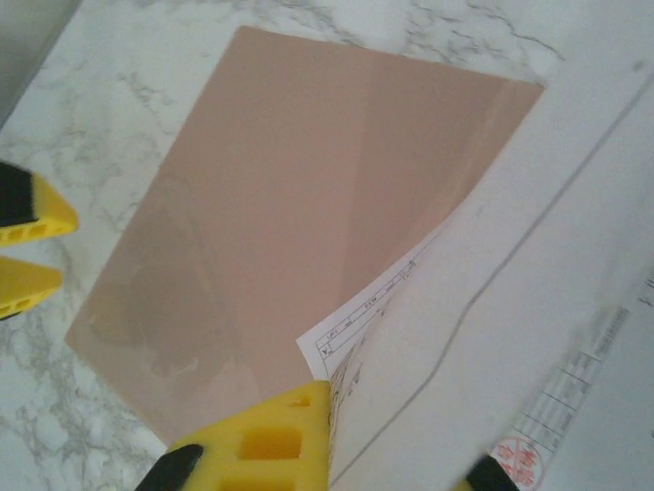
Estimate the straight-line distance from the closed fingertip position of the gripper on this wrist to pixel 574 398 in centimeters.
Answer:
15.6

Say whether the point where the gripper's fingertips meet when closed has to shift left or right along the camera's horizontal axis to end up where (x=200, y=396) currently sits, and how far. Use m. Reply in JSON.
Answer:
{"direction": "left", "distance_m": 0.085}

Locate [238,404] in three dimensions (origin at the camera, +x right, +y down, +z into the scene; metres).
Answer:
(-0.056, 0.099, 0.256)

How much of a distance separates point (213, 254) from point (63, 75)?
0.32 m

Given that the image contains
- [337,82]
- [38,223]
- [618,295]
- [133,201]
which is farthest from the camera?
[133,201]

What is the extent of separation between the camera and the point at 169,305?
0.982ft

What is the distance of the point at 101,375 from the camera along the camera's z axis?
307mm

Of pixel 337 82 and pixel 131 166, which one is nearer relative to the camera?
pixel 337 82

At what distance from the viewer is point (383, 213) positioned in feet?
0.83

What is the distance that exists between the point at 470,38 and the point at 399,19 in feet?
0.18

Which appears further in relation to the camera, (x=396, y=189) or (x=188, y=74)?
(x=188, y=74)

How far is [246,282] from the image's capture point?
0.28m

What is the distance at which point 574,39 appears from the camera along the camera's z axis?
0.23 m

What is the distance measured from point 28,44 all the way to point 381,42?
500 mm

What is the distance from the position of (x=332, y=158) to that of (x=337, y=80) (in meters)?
0.06

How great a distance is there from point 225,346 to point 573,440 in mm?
204

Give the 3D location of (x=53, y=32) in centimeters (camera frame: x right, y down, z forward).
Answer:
(-33.3, -26.4, 48.6)

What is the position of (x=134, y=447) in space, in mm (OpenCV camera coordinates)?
(-134, 139, 278)

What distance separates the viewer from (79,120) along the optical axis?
409mm

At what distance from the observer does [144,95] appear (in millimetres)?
377

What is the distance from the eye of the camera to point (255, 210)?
0.955ft

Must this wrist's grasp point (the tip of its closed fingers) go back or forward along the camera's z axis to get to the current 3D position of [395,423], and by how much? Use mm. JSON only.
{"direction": "back", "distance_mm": 22}

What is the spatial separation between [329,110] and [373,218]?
9.2 centimetres

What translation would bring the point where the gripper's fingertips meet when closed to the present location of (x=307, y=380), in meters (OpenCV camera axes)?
(-0.013, 0.043, 0.149)

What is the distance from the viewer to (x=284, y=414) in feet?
0.24

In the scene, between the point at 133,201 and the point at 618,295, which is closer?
the point at 618,295

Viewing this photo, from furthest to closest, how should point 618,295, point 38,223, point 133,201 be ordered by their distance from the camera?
point 133,201, point 38,223, point 618,295
